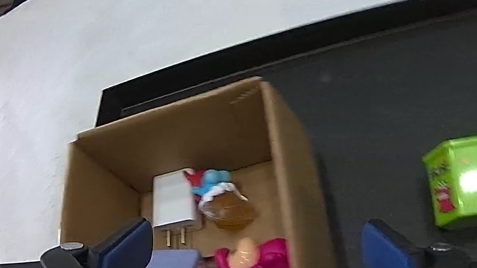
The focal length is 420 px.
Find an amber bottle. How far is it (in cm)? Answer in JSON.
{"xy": [222, 197], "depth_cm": 28.6}
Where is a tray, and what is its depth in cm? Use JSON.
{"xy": [413, 68], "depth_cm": 33.4}
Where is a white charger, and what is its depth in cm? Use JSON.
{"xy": [174, 200], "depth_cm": 31.1}
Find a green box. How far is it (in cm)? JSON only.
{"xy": [467, 189], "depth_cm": 23.1}
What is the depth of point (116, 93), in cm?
41.0
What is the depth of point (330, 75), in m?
0.359
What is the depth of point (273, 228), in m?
0.293
